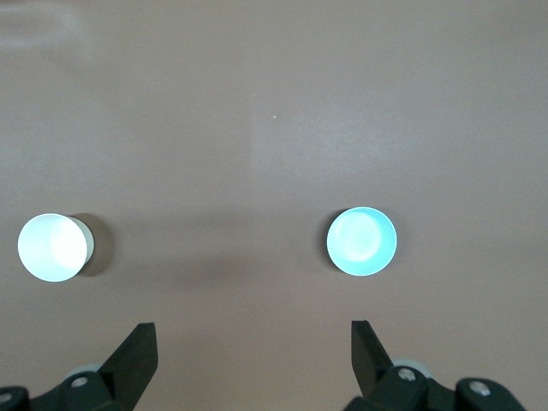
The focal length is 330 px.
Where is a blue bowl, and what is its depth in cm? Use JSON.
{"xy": [360, 241], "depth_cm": 59.9}
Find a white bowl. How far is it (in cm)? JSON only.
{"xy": [52, 246], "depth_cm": 57.8}
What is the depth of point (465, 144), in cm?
58.7
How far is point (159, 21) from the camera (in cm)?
57.6
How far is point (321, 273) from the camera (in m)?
0.61
